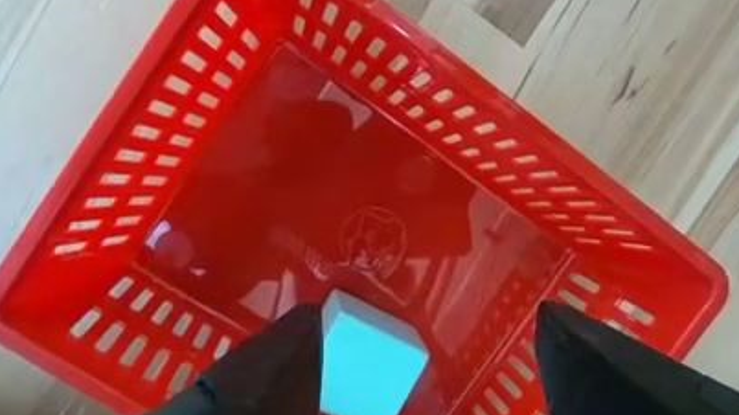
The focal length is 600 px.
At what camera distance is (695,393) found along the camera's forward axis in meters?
0.068

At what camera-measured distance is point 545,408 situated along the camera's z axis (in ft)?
0.600

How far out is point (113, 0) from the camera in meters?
0.185

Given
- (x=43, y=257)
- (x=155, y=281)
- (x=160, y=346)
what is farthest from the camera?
(x=155, y=281)

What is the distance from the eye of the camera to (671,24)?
20.2cm

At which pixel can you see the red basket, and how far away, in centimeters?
(105, 215), 15.7 centimeters

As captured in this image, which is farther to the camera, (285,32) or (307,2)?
(285,32)

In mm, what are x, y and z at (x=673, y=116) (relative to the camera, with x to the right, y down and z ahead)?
(107, -32, 207)

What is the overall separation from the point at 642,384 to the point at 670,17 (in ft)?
0.563

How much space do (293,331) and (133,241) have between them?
0.112 metres

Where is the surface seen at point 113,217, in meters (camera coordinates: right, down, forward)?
(-0.069, 0.003, 0.163)

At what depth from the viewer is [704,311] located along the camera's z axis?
0.495 feet

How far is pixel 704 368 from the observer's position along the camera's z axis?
0.223 metres

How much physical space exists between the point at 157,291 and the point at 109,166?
6.1 cm

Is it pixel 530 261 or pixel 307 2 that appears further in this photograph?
pixel 530 261

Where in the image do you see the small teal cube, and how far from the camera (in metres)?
[370, 364], 0.175 metres

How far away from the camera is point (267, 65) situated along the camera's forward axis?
0.189 metres

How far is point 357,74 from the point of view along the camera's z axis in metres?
0.176

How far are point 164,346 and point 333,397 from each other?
52 mm
